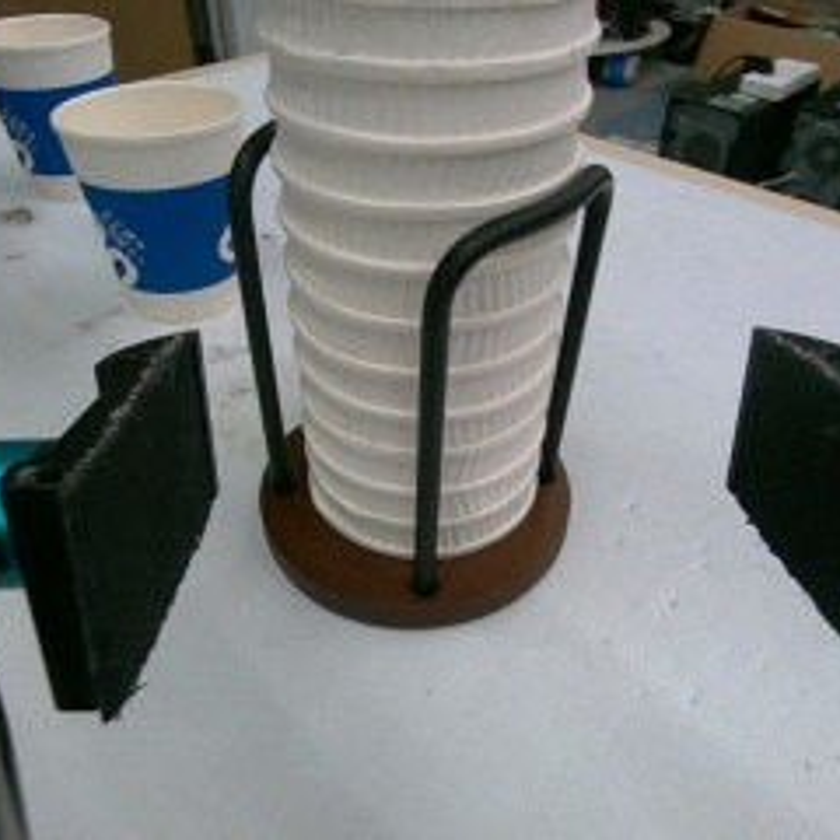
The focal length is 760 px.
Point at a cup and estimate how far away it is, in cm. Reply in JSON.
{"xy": [173, 169], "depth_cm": 31.4}
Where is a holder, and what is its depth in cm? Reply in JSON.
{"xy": [355, 579], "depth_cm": 23.1}
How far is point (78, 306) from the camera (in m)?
0.375
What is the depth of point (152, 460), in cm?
9.2
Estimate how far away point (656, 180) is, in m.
0.498
